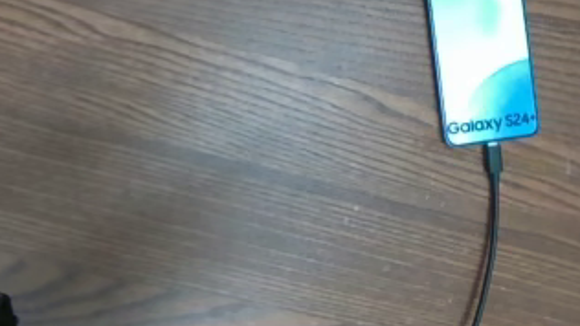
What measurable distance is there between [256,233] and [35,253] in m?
0.138

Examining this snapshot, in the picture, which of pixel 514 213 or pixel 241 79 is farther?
pixel 514 213

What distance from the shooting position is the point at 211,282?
0.403 m

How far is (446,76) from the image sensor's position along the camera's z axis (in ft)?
1.370

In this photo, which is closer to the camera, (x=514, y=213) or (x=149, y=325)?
(x=149, y=325)

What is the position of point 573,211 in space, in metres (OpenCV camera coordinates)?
(0.216, 0.037, 0.451)

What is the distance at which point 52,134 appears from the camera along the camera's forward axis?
378 mm

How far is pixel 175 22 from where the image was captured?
388 millimetres

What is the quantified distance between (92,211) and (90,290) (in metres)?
0.050

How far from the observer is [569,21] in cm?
44.2

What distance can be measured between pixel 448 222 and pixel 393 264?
51 mm

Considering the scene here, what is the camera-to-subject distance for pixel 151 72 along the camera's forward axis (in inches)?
15.23

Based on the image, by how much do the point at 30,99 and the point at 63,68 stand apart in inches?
1.09

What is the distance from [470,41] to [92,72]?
0.260m

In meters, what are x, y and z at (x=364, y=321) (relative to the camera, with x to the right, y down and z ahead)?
(0.052, 0.110, 0.424)

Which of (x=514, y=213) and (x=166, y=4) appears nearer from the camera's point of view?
(x=166, y=4)

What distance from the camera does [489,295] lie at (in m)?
0.441

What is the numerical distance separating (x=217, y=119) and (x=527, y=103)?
22.5 centimetres

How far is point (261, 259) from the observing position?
0.408m

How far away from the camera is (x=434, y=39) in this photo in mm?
416

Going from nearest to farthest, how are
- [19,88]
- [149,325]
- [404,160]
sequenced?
[19,88] → [149,325] → [404,160]

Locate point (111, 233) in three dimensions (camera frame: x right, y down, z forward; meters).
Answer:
(-0.114, 0.044, 0.389)

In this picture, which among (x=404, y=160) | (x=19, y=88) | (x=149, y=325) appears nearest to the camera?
(x=19, y=88)
